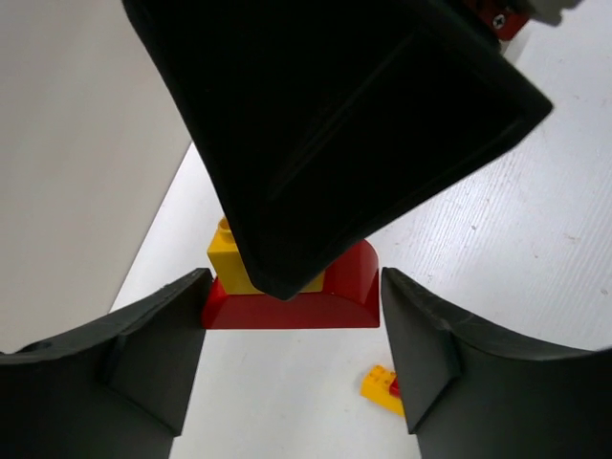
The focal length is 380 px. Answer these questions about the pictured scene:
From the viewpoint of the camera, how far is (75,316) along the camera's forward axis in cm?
56.8

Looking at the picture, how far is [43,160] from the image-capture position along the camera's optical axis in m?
0.457

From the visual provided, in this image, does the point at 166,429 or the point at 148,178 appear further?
the point at 148,178

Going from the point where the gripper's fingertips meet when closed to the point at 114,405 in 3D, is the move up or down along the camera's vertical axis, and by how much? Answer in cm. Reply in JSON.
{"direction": "down", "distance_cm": 2.0}

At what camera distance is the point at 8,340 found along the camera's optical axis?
50.3 cm

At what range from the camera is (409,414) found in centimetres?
11.1

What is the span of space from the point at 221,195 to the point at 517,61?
45.4cm

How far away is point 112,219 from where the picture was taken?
56.0 cm

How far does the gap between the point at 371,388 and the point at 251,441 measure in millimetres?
182

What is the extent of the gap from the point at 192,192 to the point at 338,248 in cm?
54.1

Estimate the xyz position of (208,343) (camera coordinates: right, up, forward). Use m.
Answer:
(-0.136, -0.149, 0.510)

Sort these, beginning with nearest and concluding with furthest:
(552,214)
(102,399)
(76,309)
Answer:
(102,399) → (552,214) → (76,309)

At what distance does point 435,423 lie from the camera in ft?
0.291

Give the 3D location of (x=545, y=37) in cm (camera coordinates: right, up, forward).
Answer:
(25.9, 21.6, 40.5)

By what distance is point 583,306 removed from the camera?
13.23 inches

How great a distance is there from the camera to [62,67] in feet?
1.434

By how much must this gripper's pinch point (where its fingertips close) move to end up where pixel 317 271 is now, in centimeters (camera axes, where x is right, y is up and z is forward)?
(0.8, 0.7, -5.3)

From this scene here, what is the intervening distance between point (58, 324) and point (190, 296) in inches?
21.75

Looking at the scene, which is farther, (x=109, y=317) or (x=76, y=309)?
(x=76, y=309)

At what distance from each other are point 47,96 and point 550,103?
0.533 m

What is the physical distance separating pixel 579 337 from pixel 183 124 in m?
0.581

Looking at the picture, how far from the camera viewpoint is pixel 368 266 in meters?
0.133

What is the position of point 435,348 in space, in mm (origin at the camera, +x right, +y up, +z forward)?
(30, -27, 87)

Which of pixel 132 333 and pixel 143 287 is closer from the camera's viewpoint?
pixel 132 333

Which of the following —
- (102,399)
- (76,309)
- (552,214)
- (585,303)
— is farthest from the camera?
(76,309)

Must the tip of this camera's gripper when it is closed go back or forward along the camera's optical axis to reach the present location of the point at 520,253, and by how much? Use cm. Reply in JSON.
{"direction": "forward", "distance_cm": 21.9}

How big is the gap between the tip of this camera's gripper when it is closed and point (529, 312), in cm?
30.3
